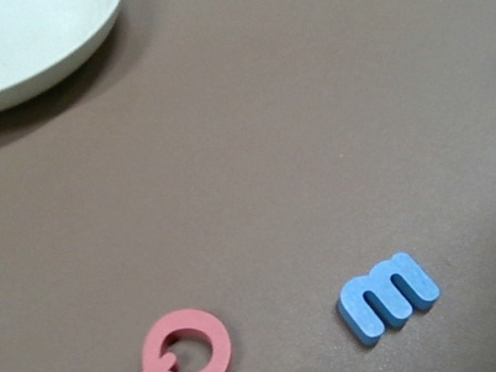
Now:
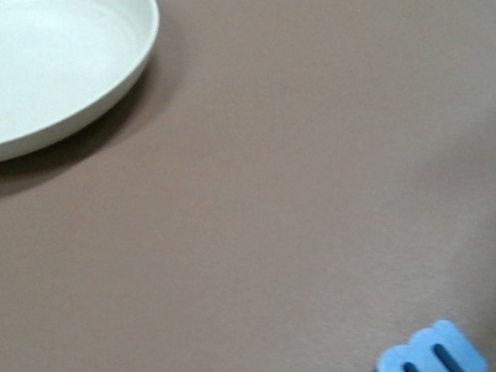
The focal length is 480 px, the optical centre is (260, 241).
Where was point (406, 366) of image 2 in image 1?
[366, 294]
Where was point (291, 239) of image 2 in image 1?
[261, 185]
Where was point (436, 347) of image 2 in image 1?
[394, 277]
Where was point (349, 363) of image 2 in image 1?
[315, 295]
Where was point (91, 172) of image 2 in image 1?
[66, 127]
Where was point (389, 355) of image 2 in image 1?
[350, 285]
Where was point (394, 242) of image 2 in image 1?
[357, 185]
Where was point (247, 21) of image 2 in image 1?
out of view
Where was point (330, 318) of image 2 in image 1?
[297, 255]
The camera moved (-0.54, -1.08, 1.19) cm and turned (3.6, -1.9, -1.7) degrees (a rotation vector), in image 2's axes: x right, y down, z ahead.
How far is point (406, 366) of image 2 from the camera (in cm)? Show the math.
Same point in image 1: (366, 294)
Lens distortion: small
Without the rotation = (366, 294) rotated by (-3.6, 1.9, 1.7) degrees = (382, 329)
Disparity in y = 329 - 366 = -37 px
Pixels from centre = 329 - 241 = 88 px
Depth = (focal length · move down - pixels from centre · move ahead) / disparity = (480 · (-1.08) - 88 · 1.19) / (-37) = (-518.4 - 104.72) / (-37) = -623.12 / (-37) = 16.8 cm
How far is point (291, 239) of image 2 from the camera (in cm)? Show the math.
Same point in image 1: (261, 185)
Lens distortion: small
Without the rotation = (261, 185) rotated by (-3.6, 1.9, 1.7) degrees = (278, 216)
Disparity in y = 216 - 239 = -23 px
Pixels from centre = 216 - 241 = -25 px
Depth = (focal length · move down - pixels from centre · move ahead) / disparity = (480 · (-1.08) - (-25) · 1.19) / (-23) = (-518.4 - (-29.75)) / (-23) = -488.65 / (-23) = 21.2 cm
